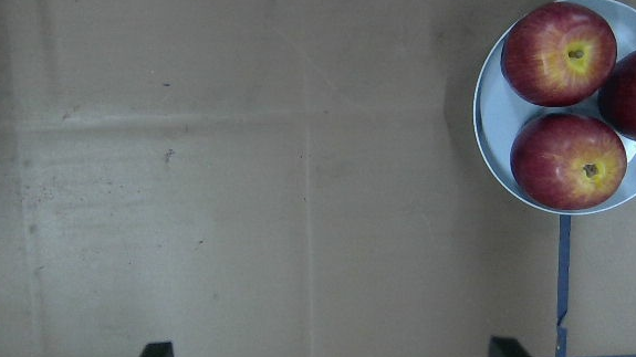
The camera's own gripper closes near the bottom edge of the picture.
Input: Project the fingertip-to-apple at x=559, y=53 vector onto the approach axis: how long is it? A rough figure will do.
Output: Projected onto the approach axis, the distance from the fingertips to the apple at x=559, y=53 comes to 22 cm.
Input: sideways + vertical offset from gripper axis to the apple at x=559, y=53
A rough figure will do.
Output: For the TCP to aim directly at the apple at x=559, y=53, the required in-plane correction is 18 cm right and 12 cm up.
